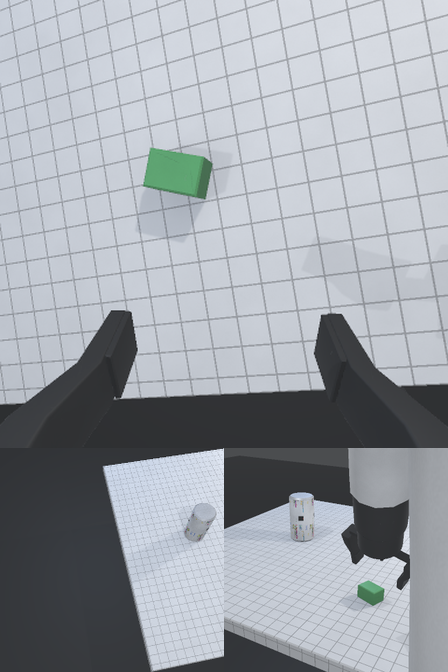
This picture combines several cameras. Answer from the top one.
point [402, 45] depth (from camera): 20.3 cm
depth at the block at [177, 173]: 20.7 cm
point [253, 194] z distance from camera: 22.5 cm
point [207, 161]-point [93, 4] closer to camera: point [207, 161]
